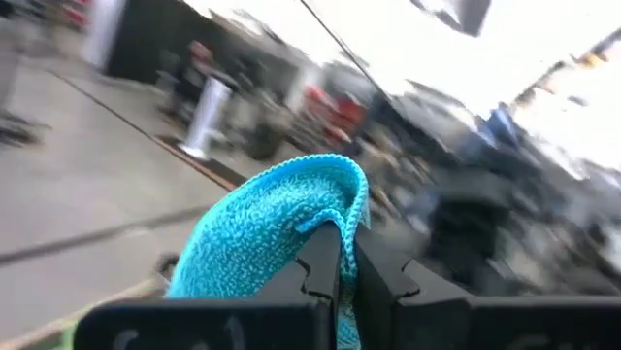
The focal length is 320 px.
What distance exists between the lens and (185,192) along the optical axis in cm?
277.9

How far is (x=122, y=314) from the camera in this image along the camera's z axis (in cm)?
3.5

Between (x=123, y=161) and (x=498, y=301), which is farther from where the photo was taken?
(x=123, y=161)

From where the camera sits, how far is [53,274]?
1.52 m

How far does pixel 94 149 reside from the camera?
8.868ft

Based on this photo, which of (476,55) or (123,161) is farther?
(476,55)

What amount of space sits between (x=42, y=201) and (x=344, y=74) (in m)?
3.22

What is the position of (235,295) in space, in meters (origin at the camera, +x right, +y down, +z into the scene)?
(-0.028, 0.041, 0.111)

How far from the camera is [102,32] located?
399.4 cm

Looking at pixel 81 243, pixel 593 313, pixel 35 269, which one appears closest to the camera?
pixel 593 313

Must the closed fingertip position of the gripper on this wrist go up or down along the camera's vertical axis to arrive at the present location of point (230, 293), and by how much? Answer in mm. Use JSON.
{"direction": "down", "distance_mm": 22}

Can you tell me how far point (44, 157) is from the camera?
7.474ft

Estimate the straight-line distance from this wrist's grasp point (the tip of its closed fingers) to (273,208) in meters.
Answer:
0.03

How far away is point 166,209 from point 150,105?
2495mm

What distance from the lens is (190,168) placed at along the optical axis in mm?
3232

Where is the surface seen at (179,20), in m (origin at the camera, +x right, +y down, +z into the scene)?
(-1.719, -2.010, 3.992)

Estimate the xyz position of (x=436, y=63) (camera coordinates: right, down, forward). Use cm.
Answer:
(134.8, -125.1, 342.5)

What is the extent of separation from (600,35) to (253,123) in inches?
146.40

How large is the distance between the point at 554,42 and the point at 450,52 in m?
0.92

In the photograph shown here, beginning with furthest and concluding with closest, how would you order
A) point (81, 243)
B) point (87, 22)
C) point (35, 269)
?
1. point (87, 22)
2. point (81, 243)
3. point (35, 269)

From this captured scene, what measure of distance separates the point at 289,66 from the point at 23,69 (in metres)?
2.92

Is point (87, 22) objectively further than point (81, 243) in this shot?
Yes

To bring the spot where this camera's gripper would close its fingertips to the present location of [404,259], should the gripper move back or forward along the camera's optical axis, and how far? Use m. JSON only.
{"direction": "back", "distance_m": 0.035}

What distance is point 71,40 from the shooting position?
4.08m

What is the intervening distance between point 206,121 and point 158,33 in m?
1.58

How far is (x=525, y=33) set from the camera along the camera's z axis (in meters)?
3.05

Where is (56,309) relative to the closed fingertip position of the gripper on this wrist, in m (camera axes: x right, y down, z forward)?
(-1.147, 0.564, 1.268)
